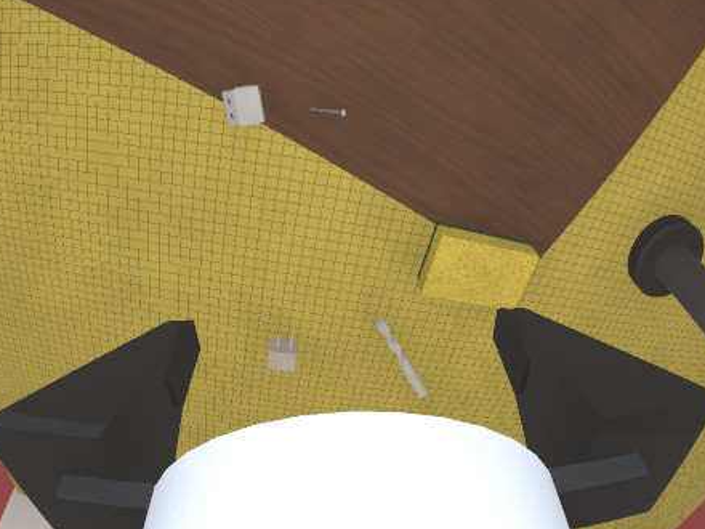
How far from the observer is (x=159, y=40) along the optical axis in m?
0.340

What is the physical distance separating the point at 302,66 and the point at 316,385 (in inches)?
12.96

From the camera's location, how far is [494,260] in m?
0.421

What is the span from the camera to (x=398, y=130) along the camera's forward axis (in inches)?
15.29

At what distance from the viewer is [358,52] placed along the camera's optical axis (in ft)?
1.163

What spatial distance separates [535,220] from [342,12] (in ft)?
0.812

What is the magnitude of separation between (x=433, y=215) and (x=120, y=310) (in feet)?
1.052

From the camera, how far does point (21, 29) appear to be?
1.054ft

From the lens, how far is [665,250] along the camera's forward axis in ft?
1.415

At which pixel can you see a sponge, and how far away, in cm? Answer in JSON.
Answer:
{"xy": [476, 266], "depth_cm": 42.4}

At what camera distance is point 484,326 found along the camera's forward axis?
0.496 m

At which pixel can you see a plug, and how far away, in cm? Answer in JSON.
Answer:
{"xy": [244, 106], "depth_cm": 36.4}

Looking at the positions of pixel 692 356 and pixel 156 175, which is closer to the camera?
pixel 156 175

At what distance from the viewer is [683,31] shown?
1.115 feet

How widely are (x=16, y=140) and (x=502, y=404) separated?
0.586 meters

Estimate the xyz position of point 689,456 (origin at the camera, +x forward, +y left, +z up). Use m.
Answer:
(0.675, -0.574, -0.326)

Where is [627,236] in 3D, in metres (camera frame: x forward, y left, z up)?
(0.447, -0.274, 0.028)
